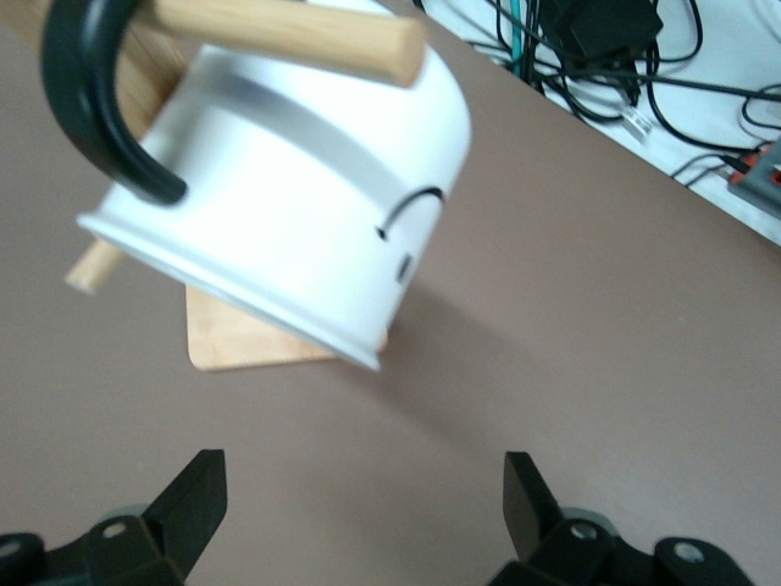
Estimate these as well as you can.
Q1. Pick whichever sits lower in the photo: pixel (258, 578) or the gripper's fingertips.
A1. pixel (258, 578)

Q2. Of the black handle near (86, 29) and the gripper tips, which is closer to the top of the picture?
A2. the black handle near (86, 29)

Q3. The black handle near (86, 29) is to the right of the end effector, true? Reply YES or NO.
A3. NO

